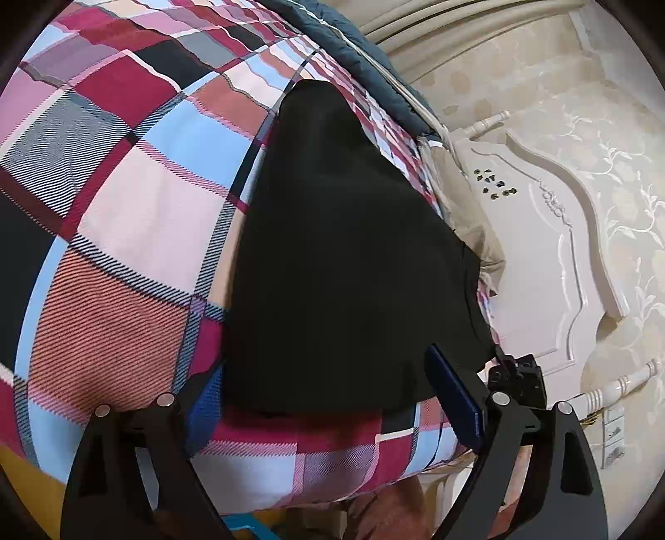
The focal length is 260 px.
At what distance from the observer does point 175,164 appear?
0.099m

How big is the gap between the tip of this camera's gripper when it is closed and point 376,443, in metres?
0.087

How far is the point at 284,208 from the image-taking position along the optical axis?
0.113m

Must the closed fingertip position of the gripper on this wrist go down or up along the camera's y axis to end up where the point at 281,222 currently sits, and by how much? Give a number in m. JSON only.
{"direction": "up", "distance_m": 0.059}

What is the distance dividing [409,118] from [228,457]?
989 mm

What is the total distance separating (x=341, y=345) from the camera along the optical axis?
111 mm

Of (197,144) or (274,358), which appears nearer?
(274,358)

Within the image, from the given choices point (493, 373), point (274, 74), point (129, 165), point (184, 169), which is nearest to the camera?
point (129, 165)

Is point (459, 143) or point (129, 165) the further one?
point (459, 143)

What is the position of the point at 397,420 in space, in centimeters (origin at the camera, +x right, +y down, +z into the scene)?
(5.0, 11.1, 17.1)

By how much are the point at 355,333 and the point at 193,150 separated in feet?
0.417

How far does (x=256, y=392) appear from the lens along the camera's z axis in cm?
8.4

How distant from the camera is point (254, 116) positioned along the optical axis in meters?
0.161

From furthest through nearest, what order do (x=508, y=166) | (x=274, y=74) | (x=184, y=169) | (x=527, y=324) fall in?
(x=508, y=166)
(x=527, y=324)
(x=274, y=74)
(x=184, y=169)

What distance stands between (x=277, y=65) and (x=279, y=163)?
24.3cm

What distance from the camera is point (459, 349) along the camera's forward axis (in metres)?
0.190

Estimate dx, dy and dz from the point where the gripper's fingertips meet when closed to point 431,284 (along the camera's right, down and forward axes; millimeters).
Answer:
(75, -29, 53)

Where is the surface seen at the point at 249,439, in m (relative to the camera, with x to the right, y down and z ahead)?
(-0.037, 0.071, 0.092)

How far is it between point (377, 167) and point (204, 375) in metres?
0.176

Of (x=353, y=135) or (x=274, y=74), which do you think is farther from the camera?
(x=274, y=74)

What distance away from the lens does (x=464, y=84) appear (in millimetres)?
1087

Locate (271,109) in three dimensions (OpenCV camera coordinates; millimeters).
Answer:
(-54, -149, 185)

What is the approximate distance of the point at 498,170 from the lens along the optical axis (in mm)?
953

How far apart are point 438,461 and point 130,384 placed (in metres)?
0.316

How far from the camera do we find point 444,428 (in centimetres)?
23.4

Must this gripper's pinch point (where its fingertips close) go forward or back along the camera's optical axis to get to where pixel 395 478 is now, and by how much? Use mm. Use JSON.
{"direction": "forward", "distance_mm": 38}

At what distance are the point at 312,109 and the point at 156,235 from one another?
12.5 cm
